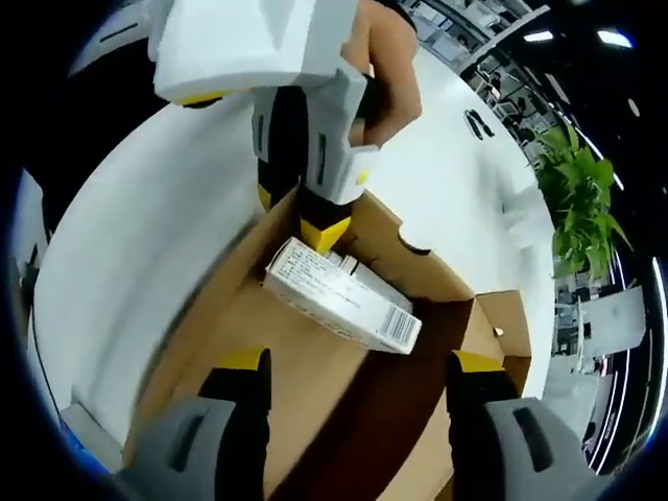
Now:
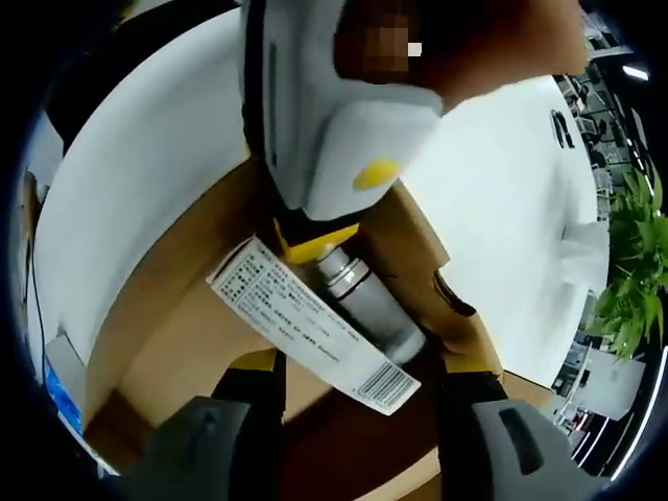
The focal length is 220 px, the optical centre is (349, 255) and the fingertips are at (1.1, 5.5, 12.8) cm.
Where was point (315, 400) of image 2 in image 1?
[352, 378]
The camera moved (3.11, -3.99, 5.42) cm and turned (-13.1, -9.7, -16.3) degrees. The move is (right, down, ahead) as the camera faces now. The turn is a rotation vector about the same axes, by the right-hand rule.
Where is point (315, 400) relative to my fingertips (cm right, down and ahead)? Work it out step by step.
Same point in image 1: (352, 378)
Lens distortion: too large to triangulate
Depth by eye ≈ 15.4 cm
Right of the camera ≈ -2.8 cm
Down from the camera ≈ 12.2 cm
From the fingertips = (right, down, depth) - fingertips = (-2.8, 12.2, 15.4) - (1.1, 5.5, 12.8) = (-3.9, 6.7, 2.6) cm
If I closed now, would that point be between the fingertips? no
